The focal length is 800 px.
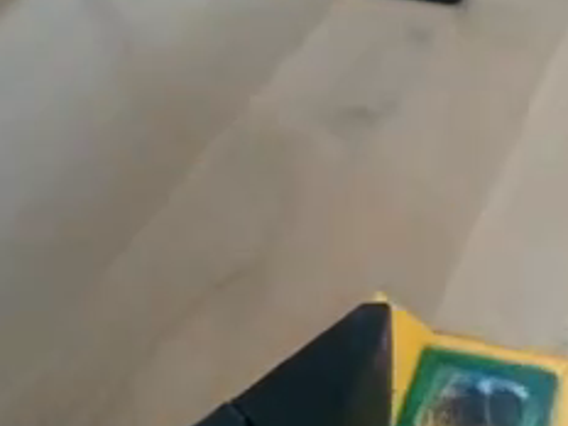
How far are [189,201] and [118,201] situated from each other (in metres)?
0.022

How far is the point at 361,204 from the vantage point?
0.238 metres

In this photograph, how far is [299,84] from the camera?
0.934 ft

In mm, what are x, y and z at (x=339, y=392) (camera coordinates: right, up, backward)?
(6, -18, -79)

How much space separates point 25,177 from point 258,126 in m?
0.075

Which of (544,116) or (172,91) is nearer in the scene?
(544,116)

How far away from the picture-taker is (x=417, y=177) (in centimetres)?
24.2

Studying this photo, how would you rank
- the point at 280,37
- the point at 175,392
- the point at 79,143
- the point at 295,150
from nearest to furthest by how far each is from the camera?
the point at 175,392, the point at 295,150, the point at 79,143, the point at 280,37

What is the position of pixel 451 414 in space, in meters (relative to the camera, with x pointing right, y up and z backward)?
(0.037, -0.045, -0.173)

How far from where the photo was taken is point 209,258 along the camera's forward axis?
235 millimetres

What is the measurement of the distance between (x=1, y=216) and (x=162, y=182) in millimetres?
49

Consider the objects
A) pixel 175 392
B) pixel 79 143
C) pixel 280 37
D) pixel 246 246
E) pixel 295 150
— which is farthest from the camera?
pixel 280 37

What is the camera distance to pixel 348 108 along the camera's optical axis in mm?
271

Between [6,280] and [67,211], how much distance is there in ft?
0.092

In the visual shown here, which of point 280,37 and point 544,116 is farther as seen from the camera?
point 280,37

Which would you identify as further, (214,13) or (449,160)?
(214,13)

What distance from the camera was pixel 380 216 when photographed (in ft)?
0.765

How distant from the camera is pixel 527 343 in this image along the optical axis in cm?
19.3

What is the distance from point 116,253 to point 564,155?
0.137 metres

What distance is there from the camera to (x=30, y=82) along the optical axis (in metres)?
0.314

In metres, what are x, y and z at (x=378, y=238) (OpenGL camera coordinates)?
(0.027, -0.007, -0.227)

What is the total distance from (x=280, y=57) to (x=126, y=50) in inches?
2.43

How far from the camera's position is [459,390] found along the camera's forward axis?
17.7cm
